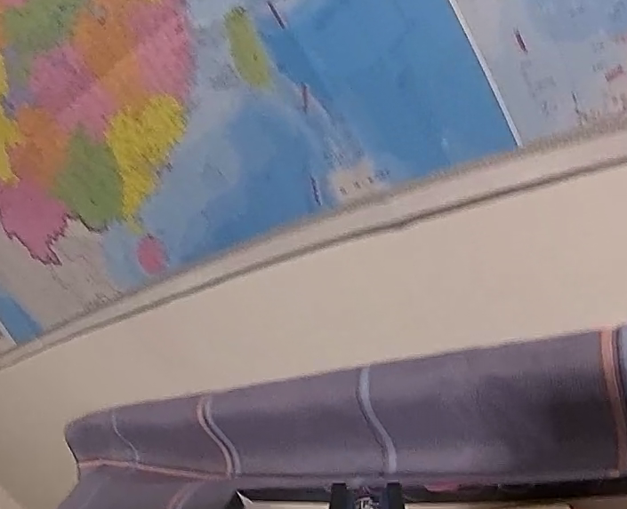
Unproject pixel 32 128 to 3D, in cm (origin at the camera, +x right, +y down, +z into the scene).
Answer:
(-22.6, -11.1, 39.5)

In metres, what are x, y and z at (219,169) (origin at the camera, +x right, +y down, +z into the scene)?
(-0.059, -0.055, 0.339)

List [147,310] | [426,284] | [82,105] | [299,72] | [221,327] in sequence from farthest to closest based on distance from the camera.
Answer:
[147,310] > [221,327] > [82,105] > [426,284] > [299,72]

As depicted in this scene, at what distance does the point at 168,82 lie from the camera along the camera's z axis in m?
0.317

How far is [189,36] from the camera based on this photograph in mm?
294

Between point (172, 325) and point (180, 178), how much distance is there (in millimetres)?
151

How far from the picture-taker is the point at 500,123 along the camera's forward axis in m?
0.250

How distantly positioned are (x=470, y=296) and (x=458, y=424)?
0.084m

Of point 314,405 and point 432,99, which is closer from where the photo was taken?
point 432,99

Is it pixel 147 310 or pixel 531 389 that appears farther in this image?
pixel 147 310

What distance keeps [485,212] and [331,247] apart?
0.100 metres

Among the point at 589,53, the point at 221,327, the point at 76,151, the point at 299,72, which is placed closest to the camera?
the point at 589,53

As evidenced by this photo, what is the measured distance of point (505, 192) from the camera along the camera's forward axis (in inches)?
10.52

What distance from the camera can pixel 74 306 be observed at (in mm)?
511

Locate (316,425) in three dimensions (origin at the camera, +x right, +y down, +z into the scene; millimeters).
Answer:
(1, 126, 391)

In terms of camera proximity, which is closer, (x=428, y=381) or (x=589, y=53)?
(x=589, y=53)

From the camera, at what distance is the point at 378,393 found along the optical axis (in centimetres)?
35.4

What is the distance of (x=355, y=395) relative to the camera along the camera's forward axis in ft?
1.198

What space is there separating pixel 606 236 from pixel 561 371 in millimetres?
81

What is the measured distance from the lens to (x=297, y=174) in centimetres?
31.7

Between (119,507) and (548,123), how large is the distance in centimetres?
48.2

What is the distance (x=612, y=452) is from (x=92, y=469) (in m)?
0.581

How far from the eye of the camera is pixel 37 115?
0.383 meters
